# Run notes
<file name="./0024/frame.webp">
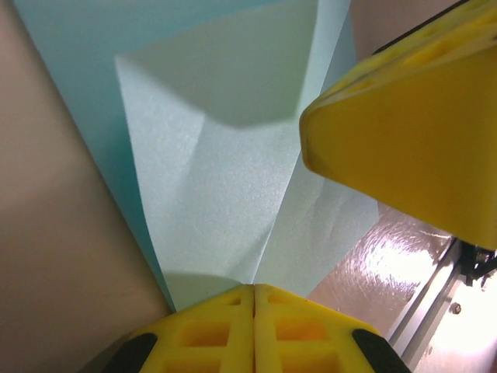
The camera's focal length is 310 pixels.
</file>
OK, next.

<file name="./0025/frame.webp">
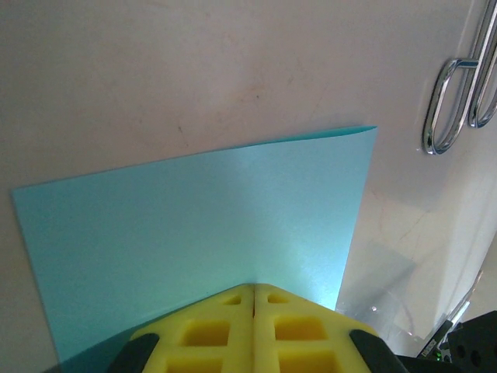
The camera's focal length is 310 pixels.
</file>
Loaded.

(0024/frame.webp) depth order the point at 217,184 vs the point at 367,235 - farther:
the point at 367,235
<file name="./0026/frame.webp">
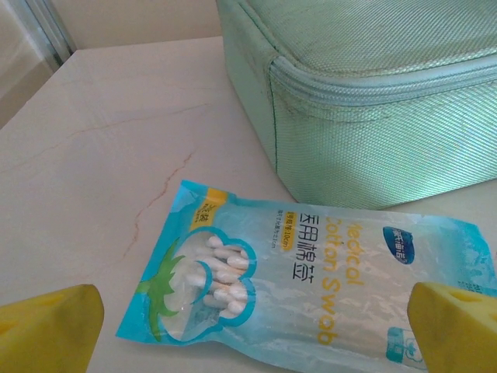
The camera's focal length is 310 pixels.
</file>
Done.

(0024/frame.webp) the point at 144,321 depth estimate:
73 millimetres
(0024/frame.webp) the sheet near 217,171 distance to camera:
79 millimetres
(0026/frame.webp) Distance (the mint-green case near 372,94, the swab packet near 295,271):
89 millimetres
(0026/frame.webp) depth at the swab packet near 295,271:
152 millimetres
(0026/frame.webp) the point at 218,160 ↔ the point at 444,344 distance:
176 millimetres
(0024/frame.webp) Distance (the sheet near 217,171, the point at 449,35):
59 millimetres
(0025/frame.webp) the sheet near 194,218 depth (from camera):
70 millimetres
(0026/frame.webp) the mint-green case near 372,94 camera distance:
126 millimetres
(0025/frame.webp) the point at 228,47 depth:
61 millimetres
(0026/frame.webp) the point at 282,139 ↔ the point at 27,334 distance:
142 millimetres
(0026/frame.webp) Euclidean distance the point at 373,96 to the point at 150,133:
190 millimetres
